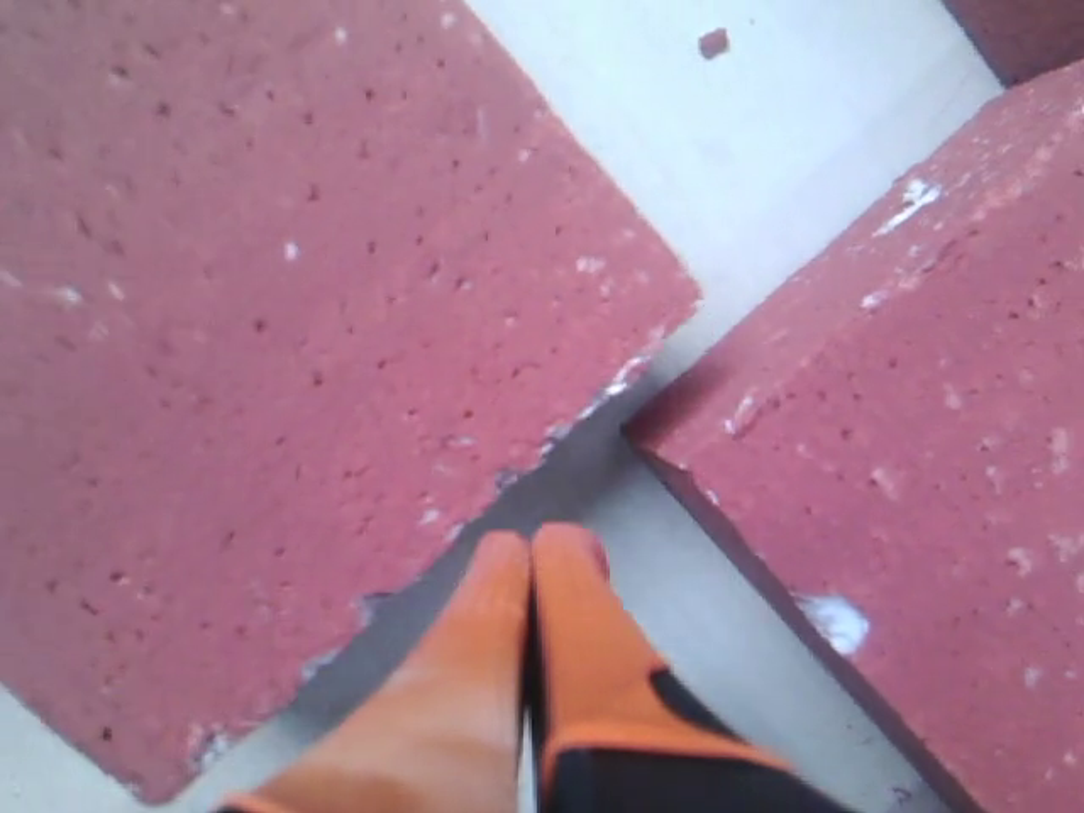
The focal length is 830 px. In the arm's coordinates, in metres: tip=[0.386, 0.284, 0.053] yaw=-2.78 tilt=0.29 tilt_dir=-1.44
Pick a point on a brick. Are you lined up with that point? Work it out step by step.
Brick: pixel (322, 278)
Where the gripper would land: (512, 494)
Offset right in the picture ≈ -0.032 m
Offset up in the picture ≈ 0.045 m
Picture right, in the arm's axes = (cos(yaw), sin(yaw)) = (cos(-2.78), sin(-2.78)) = (-0.935, -0.354)
Picture up, in the arm's axes = (-sin(yaw), cos(yaw)) = (0.354, -0.935)
Move = offset right · picture right + offset up · picture up = -0.032 · (-0.935, -0.354) + 0.045 · (0.354, -0.935) = (0.046, -0.031) m
Target = tip + move = (0.386, 0.284) + (0.046, -0.031) = (0.432, 0.253) m
Distance to move = √(0.046² + (-0.031)²) = 0.055 m
Lined up (within 0.02 m)? 0.055 ≥ 0.02, so no
